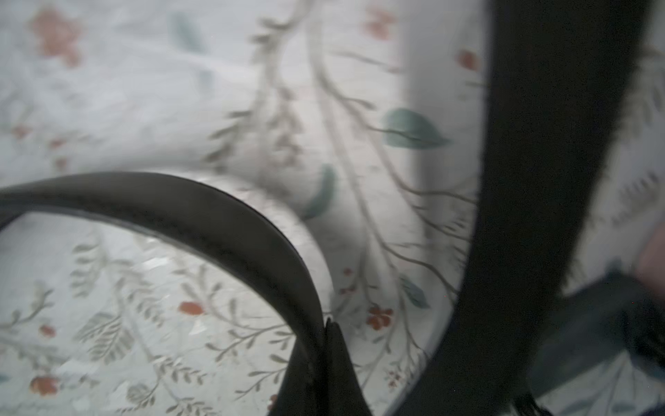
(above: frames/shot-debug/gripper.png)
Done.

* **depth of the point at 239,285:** 10.8 cm
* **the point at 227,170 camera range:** 9.2 cm
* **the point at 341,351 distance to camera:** 7.6 cm
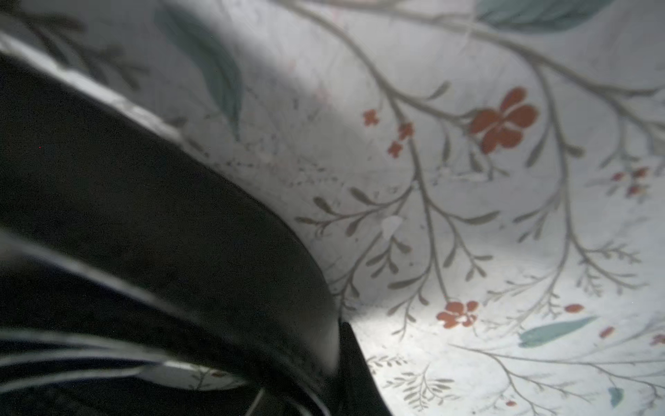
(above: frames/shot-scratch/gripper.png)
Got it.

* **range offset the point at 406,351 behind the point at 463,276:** 2.3 cm
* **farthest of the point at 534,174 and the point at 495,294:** The point at 495,294
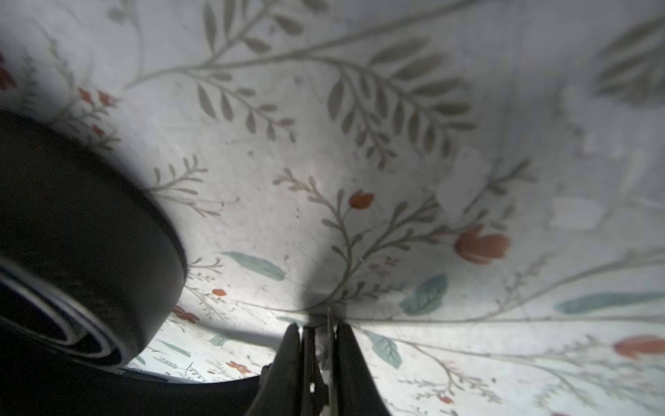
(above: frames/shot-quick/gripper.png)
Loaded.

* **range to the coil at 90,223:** 7.2 cm
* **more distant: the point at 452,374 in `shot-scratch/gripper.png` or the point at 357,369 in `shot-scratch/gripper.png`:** The point at 452,374 in `shot-scratch/gripper.png`
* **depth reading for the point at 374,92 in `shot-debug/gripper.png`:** 9.1 cm
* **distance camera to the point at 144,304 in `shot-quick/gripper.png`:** 8.3 cm
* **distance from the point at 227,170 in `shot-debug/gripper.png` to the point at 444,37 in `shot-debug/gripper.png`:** 9.6 cm
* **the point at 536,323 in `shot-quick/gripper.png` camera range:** 7.1 cm
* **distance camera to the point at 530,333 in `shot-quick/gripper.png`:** 7.4 cm
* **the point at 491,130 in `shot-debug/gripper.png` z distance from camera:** 10.2 cm
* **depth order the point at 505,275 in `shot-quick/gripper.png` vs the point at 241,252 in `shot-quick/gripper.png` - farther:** The point at 241,252 in `shot-quick/gripper.png`
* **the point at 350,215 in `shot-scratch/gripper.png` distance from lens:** 7.3 cm
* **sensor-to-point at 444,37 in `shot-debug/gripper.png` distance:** 8.8 cm
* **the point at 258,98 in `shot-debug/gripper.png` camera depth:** 8.6 cm
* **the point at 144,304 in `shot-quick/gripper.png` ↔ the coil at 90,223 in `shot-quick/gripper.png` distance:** 3.1 cm
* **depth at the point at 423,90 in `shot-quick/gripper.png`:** 4.5 cm
